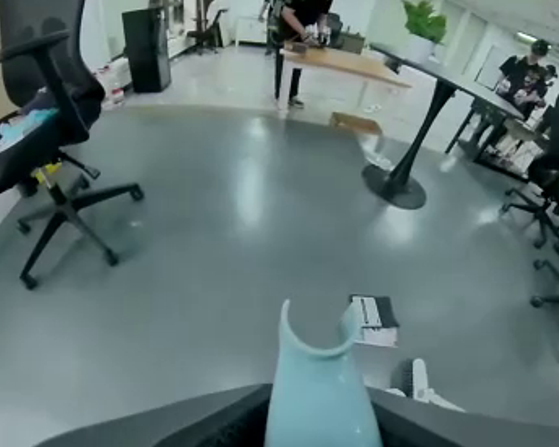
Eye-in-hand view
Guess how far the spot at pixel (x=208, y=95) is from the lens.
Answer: 329 centimetres or so.
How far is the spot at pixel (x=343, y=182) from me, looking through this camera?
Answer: 149 centimetres, roughly.
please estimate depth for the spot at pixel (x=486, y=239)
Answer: Approximately 130 centimetres.
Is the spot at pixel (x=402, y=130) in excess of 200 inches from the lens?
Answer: no
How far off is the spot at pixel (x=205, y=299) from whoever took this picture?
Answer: Roughly 86 centimetres.
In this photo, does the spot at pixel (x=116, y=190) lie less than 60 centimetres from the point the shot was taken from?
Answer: no
